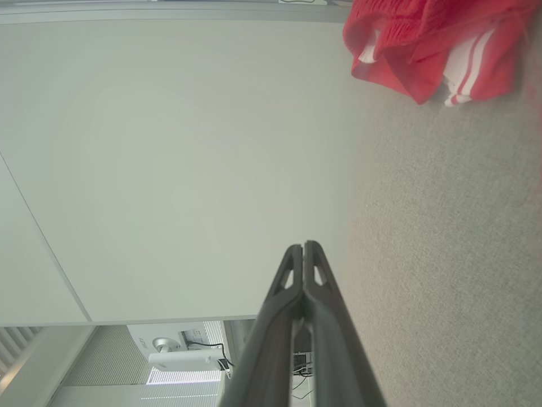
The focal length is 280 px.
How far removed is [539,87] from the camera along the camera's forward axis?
126 mm

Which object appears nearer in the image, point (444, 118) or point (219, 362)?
point (444, 118)

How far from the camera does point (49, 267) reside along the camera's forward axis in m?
0.927

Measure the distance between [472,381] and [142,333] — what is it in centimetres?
139.2

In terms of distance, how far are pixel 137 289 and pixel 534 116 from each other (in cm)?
109.0

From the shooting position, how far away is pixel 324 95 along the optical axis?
74.1cm

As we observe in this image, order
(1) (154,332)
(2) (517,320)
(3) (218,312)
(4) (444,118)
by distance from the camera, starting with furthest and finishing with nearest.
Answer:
(1) (154,332)
(3) (218,312)
(4) (444,118)
(2) (517,320)

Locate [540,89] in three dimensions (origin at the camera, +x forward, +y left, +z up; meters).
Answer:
(0.126, -0.135, 0.059)

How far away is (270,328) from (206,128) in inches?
30.13

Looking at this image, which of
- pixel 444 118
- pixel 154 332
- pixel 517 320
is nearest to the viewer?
pixel 517 320

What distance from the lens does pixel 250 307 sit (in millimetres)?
1056

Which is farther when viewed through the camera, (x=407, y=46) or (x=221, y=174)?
(x=221, y=174)

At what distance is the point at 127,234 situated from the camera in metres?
0.892

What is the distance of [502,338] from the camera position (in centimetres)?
14.6

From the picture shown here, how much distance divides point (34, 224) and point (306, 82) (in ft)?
2.911

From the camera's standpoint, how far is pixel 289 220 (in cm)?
89.8

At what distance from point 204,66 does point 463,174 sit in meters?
0.689

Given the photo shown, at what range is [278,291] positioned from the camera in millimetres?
84

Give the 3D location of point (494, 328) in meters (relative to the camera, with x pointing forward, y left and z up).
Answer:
(0.152, -0.140, -0.078)

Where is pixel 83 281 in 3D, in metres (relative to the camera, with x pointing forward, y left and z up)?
(0.950, 0.613, -0.256)

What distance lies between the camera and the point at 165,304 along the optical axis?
1026 mm

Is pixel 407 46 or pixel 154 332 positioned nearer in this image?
pixel 407 46

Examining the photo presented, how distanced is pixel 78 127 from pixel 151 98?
202 mm
